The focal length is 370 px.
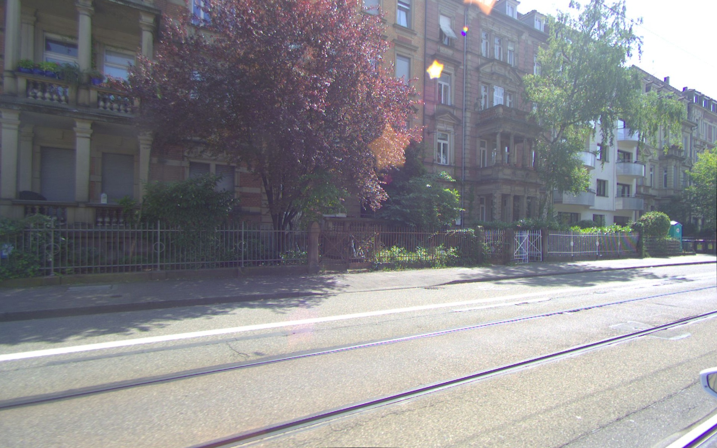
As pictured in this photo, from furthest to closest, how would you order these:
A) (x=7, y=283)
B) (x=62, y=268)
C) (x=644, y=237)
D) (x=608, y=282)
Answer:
1. (x=644, y=237)
2. (x=608, y=282)
3. (x=62, y=268)
4. (x=7, y=283)

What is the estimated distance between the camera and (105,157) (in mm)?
13722

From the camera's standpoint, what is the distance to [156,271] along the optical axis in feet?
30.3

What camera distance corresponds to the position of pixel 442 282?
10555 millimetres

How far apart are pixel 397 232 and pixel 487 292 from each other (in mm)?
7787

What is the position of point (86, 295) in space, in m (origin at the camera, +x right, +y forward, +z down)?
(-5.28, 7.08, 1.27)

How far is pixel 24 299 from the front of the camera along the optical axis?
6582 millimetres

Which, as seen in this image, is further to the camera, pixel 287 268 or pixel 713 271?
pixel 713 271

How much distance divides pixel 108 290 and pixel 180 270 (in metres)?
2.07

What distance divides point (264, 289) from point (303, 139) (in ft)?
12.6

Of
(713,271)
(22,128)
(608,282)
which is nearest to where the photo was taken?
(608,282)

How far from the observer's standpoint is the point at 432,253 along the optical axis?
14.2 meters

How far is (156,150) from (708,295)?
17.9 metres

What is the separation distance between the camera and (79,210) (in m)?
11.7

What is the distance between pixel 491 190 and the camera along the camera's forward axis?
877 inches

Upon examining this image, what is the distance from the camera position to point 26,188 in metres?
11.5

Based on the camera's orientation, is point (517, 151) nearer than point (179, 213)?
No

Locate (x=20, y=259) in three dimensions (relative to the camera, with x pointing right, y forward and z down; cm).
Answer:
(-738, 797, 68)

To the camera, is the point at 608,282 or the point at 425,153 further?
the point at 425,153

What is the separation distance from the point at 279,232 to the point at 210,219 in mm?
2979

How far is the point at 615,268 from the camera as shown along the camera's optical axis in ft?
50.1

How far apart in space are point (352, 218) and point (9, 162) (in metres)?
12.0

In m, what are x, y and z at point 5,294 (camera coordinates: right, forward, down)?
(-6.58, 6.81, 1.21)
